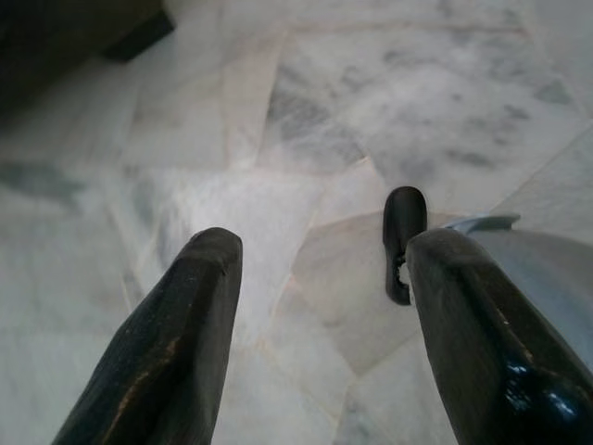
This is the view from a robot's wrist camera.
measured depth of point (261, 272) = 66.2 cm
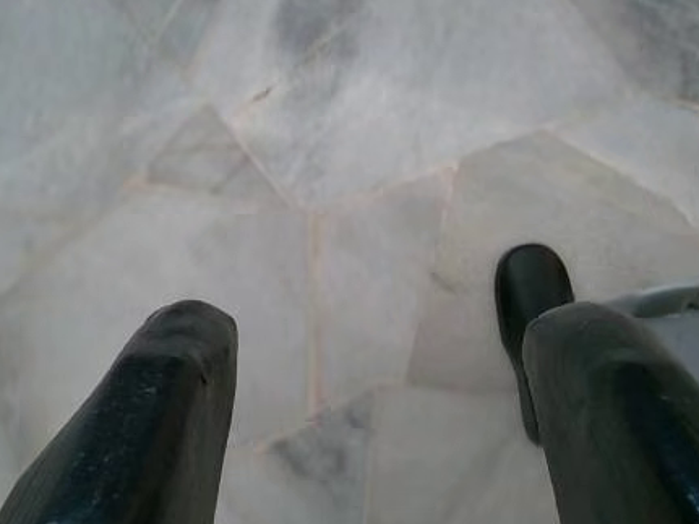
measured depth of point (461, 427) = 62.2 cm
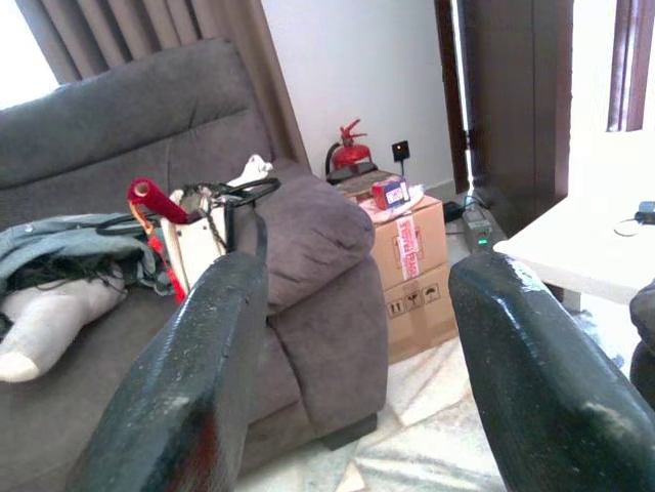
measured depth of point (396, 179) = 102.1 cm
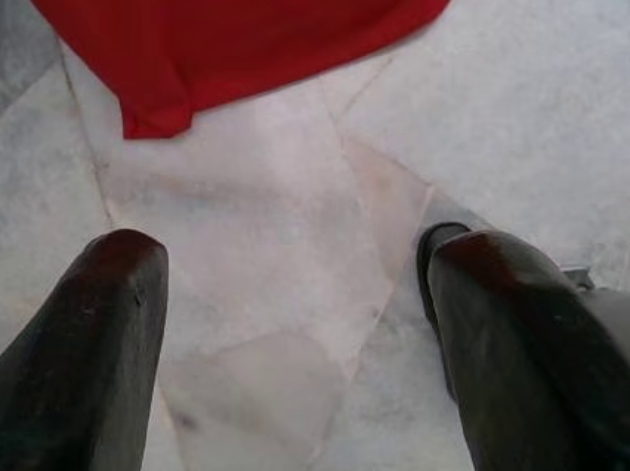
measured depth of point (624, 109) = 62.5 cm
